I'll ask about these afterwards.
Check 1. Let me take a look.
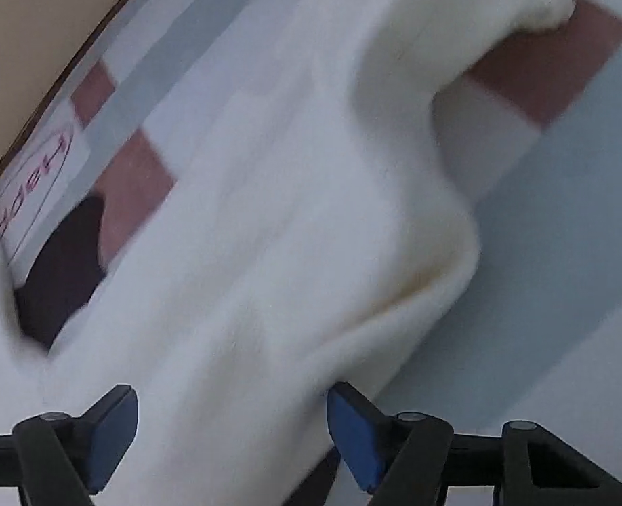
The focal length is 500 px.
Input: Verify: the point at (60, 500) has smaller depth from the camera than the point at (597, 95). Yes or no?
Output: yes
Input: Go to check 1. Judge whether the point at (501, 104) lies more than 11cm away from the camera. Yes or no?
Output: yes
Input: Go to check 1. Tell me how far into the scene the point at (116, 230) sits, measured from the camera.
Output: 27.0cm
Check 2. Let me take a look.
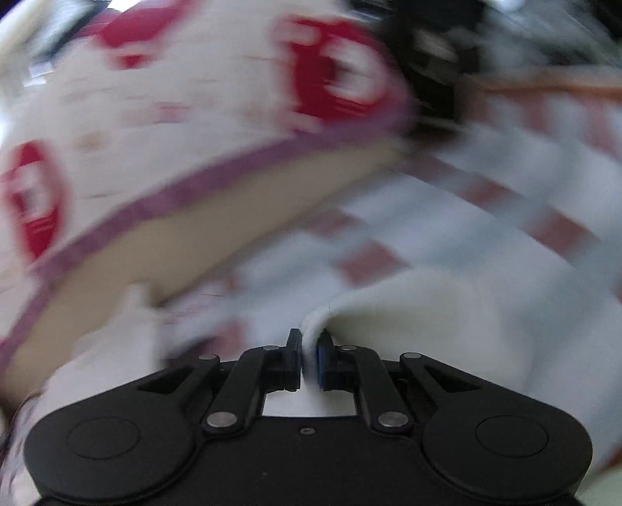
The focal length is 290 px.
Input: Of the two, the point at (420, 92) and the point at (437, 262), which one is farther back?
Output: the point at (420, 92)
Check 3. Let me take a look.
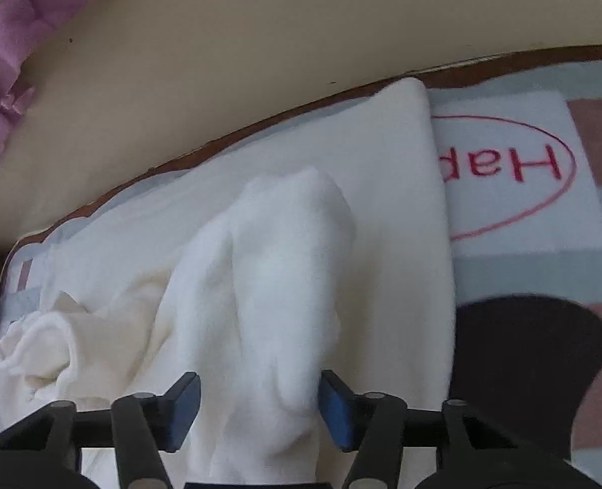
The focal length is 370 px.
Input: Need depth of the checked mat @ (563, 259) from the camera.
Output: 14.6cm
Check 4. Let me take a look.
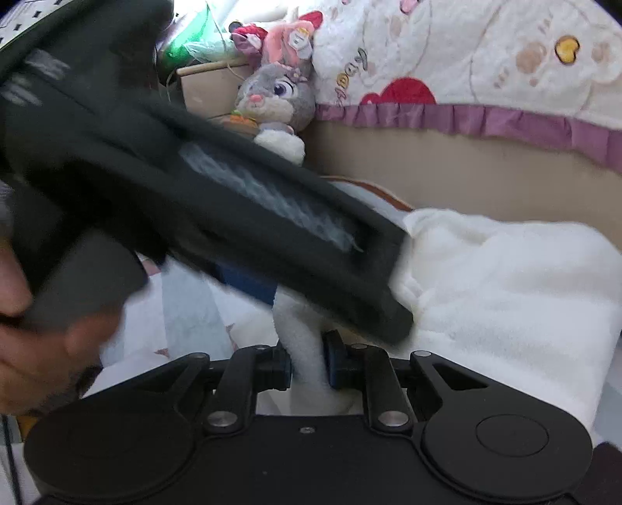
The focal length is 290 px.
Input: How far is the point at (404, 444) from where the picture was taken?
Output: 4.7cm
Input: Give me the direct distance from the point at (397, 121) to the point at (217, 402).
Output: 51.0cm
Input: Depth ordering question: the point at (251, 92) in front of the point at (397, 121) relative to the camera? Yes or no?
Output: no
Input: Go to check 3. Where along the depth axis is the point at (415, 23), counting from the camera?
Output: 19.9cm
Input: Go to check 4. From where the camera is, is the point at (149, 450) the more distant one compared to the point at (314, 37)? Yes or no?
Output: no
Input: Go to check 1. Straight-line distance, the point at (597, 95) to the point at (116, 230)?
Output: 24.6cm
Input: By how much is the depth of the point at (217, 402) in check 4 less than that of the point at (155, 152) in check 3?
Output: 30.0cm
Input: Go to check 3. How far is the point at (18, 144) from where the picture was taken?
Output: 33.4cm
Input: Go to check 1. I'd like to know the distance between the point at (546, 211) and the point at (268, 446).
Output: 11.5cm
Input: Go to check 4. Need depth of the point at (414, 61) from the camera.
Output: 35.1cm
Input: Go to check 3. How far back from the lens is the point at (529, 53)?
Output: 18.8cm
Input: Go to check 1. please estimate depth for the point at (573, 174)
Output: 15.5cm
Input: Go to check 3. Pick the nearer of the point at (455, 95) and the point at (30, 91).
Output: the point at (455, 95)
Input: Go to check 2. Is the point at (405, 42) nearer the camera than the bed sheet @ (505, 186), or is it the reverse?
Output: the bed sheet @ (505, 186)
